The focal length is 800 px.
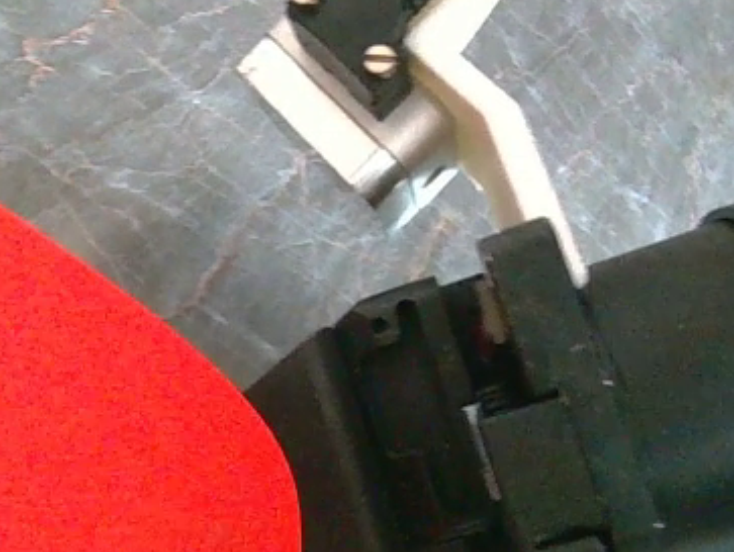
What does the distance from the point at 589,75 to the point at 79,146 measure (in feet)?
0.694

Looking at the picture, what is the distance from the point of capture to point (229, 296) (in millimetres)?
199

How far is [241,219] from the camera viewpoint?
209 millimetres

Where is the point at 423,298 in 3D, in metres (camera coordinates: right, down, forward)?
(0.009, 0.004, 0.130)

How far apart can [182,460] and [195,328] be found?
0.089 m

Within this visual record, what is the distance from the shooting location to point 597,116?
0.317 meters

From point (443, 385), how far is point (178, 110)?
0.122 metres

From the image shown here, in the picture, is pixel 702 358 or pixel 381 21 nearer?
pixel 702 358

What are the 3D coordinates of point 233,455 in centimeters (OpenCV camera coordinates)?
(-1.8, 2.4, 10.6)

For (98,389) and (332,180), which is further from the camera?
(332,180)

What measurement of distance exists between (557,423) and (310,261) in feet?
0.405

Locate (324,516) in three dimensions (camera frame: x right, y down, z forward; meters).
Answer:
(-0.007, 0.038, 0.123)

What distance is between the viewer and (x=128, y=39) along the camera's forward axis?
210 millimetres

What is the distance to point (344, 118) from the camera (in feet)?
0.471

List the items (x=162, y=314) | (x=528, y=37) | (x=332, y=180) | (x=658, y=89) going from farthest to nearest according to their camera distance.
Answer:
(x=658, y=89), (x=528, y=37), (x=332, y=180), (x=162, y=314)

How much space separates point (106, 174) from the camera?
7.56 inches

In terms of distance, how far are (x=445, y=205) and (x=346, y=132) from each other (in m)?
0.114

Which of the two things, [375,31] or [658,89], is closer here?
[375,31]

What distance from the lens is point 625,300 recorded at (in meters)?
0.124

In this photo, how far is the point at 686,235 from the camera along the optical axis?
0.438 ft

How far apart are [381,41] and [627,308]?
61 mm

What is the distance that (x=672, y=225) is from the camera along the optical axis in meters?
0.319

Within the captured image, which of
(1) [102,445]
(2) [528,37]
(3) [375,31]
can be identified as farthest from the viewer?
(2) [528,37]
